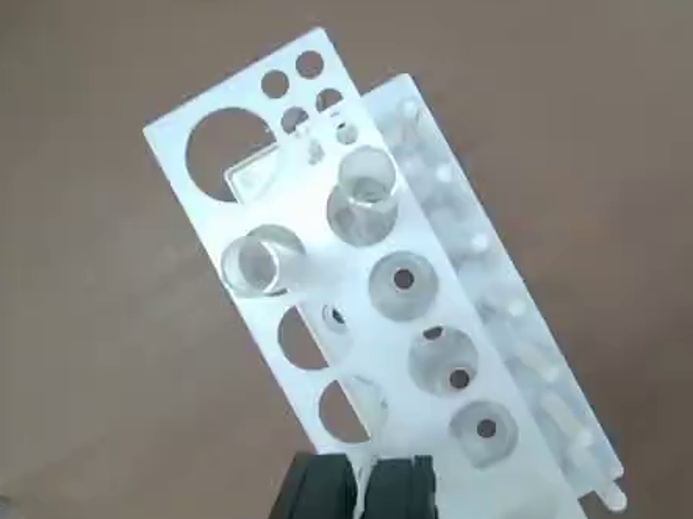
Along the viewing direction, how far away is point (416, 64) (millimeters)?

Around 293 mm.

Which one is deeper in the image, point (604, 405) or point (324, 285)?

Point (604, 405).

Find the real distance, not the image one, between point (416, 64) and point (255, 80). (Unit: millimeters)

Straight line: 116 mm.

